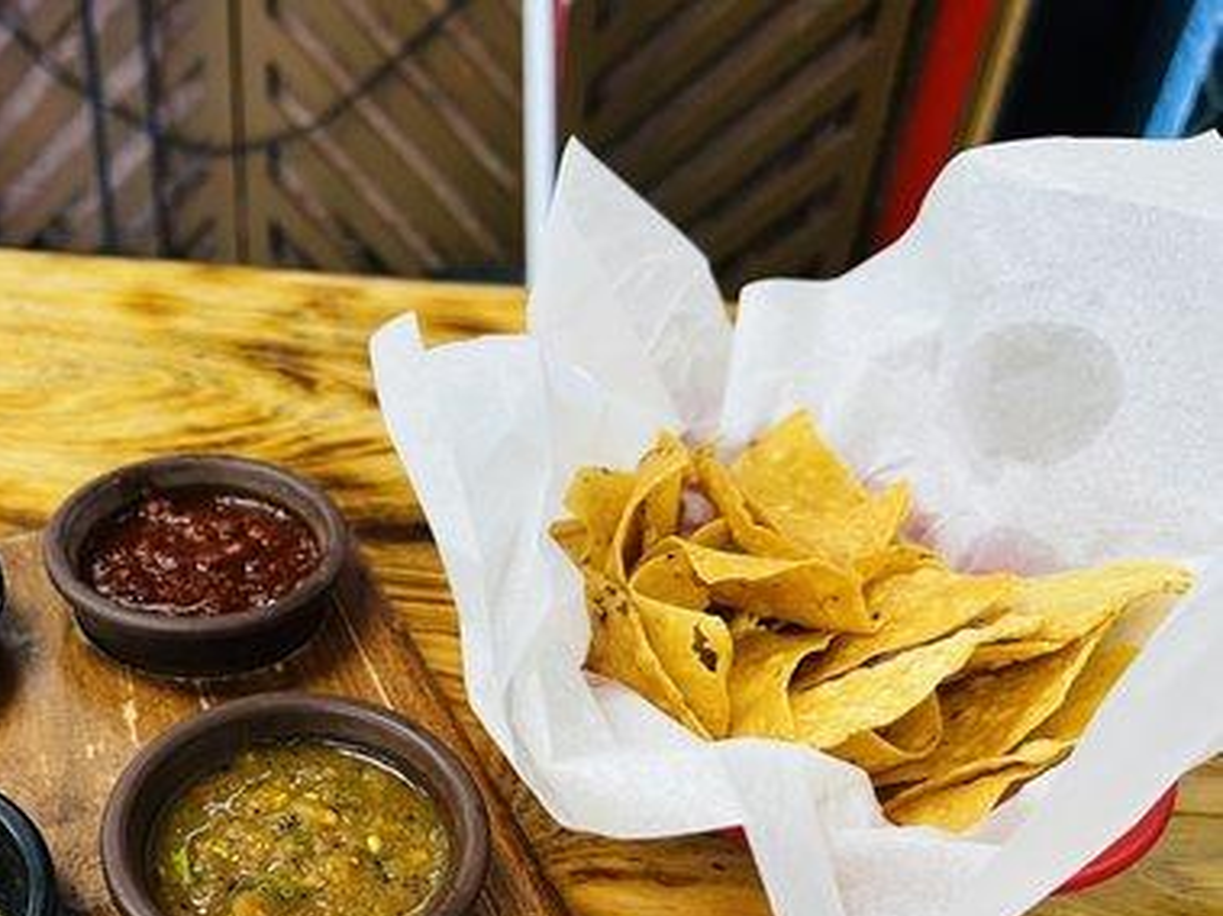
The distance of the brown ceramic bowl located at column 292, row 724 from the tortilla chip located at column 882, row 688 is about 6.0in.
